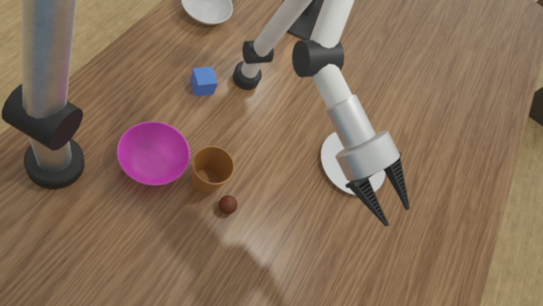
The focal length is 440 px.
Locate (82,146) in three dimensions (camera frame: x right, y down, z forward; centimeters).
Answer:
(-38.4, -1.3, 88.9)

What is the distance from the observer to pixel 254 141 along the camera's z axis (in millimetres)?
1025

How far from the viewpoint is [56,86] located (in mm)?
619

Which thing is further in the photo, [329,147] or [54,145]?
[329,147]

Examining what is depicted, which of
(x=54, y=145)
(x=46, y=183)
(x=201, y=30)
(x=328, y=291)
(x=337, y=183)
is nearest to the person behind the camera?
(x=54, y=145)

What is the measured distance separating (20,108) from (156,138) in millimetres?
310

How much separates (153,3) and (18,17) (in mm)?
639

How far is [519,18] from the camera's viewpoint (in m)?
1.622

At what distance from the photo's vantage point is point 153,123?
917 millimetres

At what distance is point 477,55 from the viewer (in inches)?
56.82

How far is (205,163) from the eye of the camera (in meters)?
0.926

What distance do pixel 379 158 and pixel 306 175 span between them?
43.8cm

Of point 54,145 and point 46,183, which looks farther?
point 46,183

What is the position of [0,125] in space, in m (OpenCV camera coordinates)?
(-1.108, -0.113, 1.792)

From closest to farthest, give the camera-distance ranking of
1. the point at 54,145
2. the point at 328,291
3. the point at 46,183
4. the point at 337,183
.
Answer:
1. the point at 54,145
2. the point at 46,183
3. the point at 328,291
4. the point at 337,183

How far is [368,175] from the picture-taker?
1.981 ft

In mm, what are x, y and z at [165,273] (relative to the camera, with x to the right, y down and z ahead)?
(-202, 228, 833)

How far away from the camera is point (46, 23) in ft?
1.745

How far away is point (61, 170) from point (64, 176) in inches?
0.54

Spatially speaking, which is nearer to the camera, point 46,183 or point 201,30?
point 46,183

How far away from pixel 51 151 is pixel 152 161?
216mm

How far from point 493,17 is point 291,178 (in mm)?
1083

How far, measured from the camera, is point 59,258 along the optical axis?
787 millimetres
